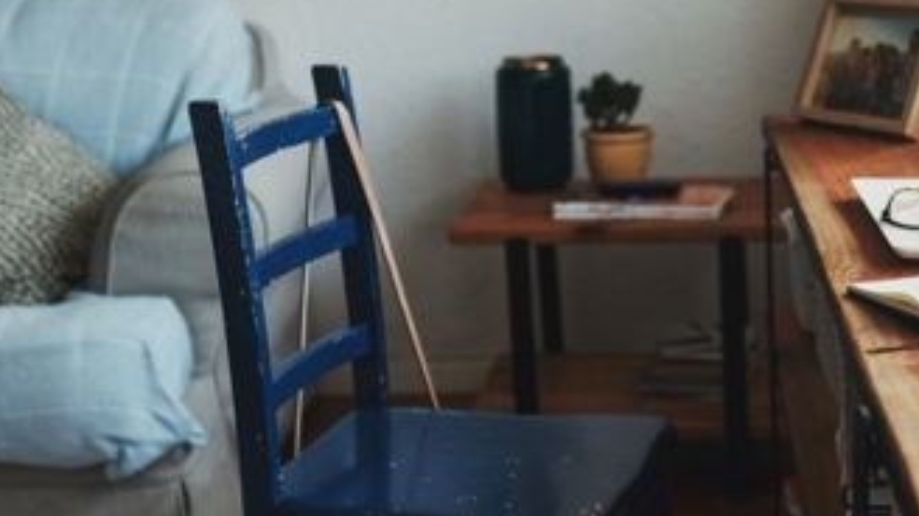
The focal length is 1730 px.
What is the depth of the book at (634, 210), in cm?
302.3
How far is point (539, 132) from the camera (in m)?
3.21
